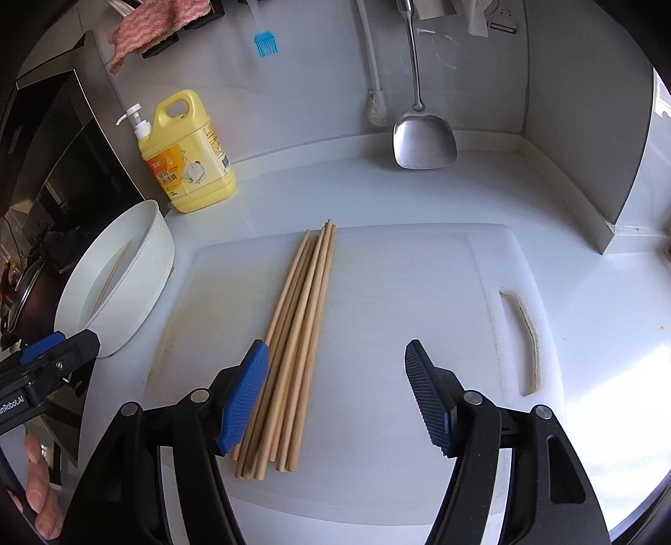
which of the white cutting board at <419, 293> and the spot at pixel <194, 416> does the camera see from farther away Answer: the white cutting board at <419, 293>
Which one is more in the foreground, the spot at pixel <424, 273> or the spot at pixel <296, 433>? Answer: the spot at pixel <296, 433>
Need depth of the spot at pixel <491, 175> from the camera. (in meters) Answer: 0.315 metres
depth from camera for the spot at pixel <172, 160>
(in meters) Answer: 0.325 metres
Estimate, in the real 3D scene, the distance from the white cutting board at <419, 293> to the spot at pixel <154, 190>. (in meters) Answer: 0.548 metres
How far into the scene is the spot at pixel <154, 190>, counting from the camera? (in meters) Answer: 0.423 metres
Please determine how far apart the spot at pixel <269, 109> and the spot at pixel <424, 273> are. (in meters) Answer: 0.367 metres
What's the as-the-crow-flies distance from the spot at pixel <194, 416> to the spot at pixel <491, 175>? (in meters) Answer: 0.429 metres
